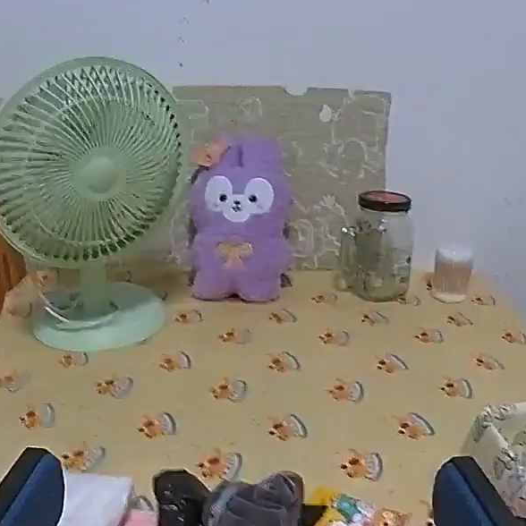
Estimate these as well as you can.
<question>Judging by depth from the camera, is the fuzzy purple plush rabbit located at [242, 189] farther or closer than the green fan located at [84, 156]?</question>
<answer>farther</answer>
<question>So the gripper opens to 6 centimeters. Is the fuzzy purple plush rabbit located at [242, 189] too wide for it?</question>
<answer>yes</answer>
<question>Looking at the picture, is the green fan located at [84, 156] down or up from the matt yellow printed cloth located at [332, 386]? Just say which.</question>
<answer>up</answer>
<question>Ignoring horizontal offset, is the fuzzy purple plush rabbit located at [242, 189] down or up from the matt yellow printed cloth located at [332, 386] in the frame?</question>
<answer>up</answer>
